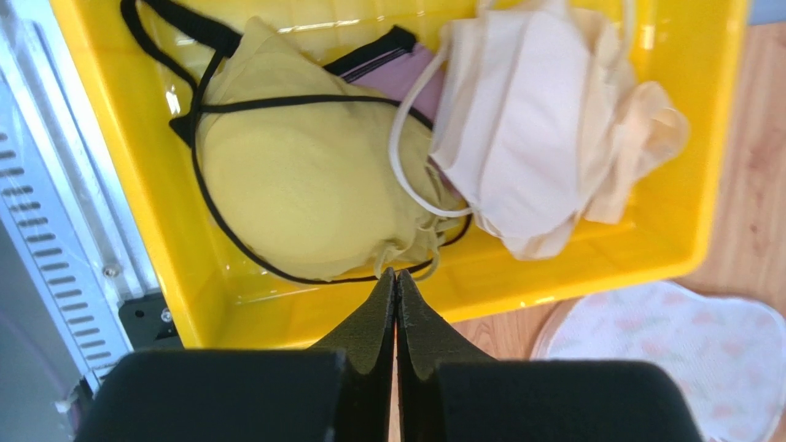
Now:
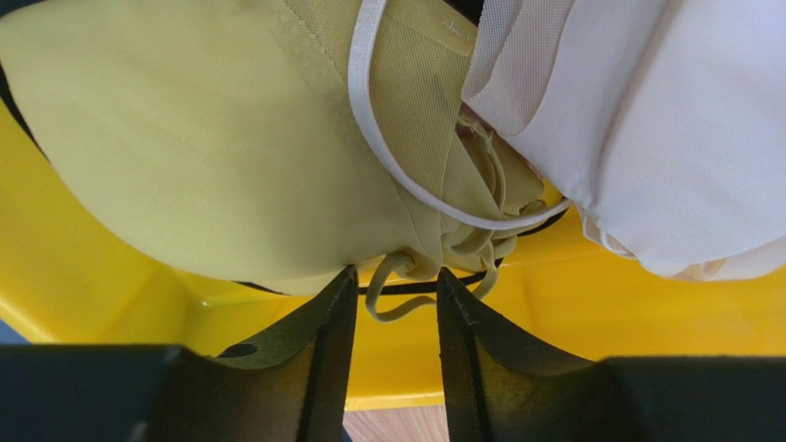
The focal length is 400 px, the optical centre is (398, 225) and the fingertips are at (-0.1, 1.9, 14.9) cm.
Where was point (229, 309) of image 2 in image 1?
[255, 305]
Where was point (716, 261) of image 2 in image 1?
[538, 240]
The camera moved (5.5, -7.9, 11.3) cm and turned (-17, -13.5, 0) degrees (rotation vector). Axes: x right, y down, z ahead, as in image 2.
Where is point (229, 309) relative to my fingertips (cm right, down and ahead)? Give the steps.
Match in image 1: (255, 305)
Lens distortion: small
Corrected for the turn = (255, 305) rotated by (17, 13.5, 0) degrees = (357, 184)
Disparity in x = 357 - 229 = 128 px
Pixels from centre = 357 - 398 = -41 px
Depth = (focal length * move right - pixels from centre * move ahead) / disparity = (400 * 5.5 - (-41) * 11.3) / 128 = (2200 - (-463.3)) / 128 = 2663.3 / 128 = 20.8 cm
Right of the camera = (x - centre x) * depth / focal length = (229 - 398) * 20.8 / 400 = -8.8 cm
Down from the camera = (y - centre y) * depth / focal length = (309 - 225) * 20.8 / 400 = 4.4 cm
Offset = (right, down, depth) - fingertips = (-8.8, 4.4, 20.8) - (-0.1, 1.9, 14.9) = (-8.7, 2.5, 5.9) cm
Between the fingers? no
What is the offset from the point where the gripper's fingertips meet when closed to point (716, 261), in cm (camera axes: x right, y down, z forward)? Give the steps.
Match in image 1: (538, 240)
Lens distortion: small
Corrected for the turn = (538, 240) rotated by (17, 13.5, 0) degrees = (664, 113)
Disparity in y = 113 - 261 = -148 px
Pixels from centre = 113 - 225 = -112 px
Depth = (focal length * move down - pixels from centre * move ahead) / disparity = (400 * (-7.9) - (-112) * 11.3) / (-148) = (-3160 - (-1265.6)) / (-148) = -1894.4 / (-148) = 12.8 cm
Right of the camera = (x - centre x) * depth / focal length = (716 - 398) * 12.8 / 400 = 10.2 cm
Down from the camera = (y - centre y) * depth / focal length = (261 - 225) * 12.8 / 400 = 1.2 cm
Offset = (right, down, depth) - fingertips = (10.2, 1.2, 12.8) - (-0.1, 1.9, 14.9) = (10.3, -0.7, -2.1) cm
Between the fingers? no
